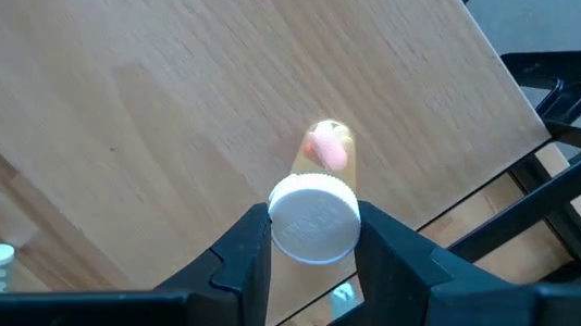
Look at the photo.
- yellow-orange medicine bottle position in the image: (323, 183)
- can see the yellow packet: NO
